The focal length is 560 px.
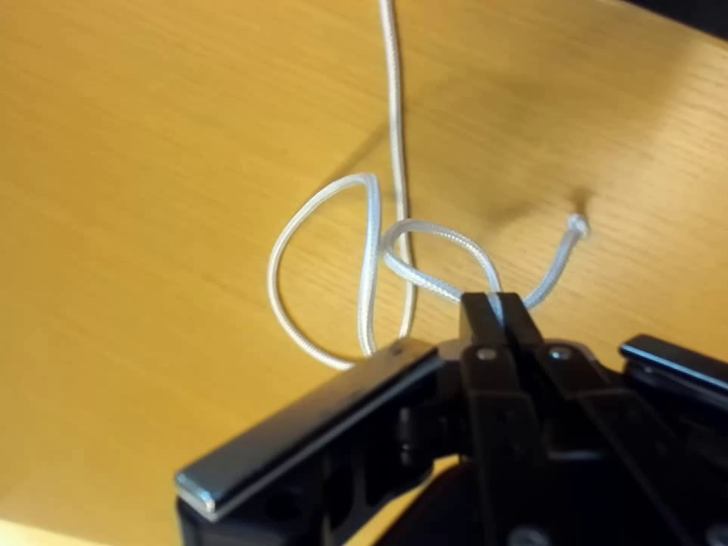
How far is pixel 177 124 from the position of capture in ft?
1.172

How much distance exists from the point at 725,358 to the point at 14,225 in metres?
0.509

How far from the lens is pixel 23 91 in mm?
400

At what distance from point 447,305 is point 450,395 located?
8.51 inches

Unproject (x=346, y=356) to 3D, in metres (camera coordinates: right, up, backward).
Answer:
(-0.012, -0.058, -0.384)

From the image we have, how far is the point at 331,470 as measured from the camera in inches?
3.97

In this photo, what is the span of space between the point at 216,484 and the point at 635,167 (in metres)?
0.249

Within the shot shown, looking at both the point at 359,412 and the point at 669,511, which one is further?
the point at 359,412

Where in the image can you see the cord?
(370, 246)

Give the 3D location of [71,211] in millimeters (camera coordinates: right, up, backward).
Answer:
(-215, 45, -427)

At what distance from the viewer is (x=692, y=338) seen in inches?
11.35

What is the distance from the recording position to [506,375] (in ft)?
0.371

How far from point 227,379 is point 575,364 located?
0.360 metres

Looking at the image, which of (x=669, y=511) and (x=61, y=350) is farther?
(x=61, y=350)

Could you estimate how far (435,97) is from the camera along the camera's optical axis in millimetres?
286

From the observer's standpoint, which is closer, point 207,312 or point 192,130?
point 192,130

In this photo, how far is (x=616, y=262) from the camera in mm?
286

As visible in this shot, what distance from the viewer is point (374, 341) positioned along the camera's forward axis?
364 mm
